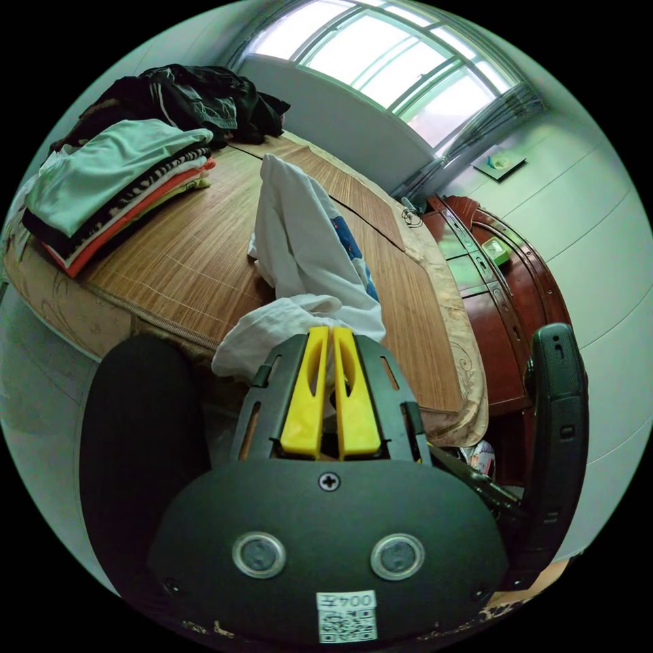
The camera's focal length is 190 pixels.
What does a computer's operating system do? It manages the computer's hardware and lets other programs run on it.
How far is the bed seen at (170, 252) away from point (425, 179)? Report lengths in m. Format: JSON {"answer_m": 4.23}
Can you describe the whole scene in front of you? I'm looking at a bed covered with a brown slatted mat, with a folded stack of clothes and a dark pile of clothing on its left side and a white garment with a blue part near my yellow-tipped gripper. A bright window is at the top, and a reddish-brown wooden piece of furniture stands to the right against a pale wall.
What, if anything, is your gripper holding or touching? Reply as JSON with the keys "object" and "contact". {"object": "white garment", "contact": "appears to be at the fingertips, but a firm grip can't be confirmed"}
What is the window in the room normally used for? It normally lets daylight and fresh air into the room.
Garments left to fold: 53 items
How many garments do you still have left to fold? I still have 53 items left to fold.
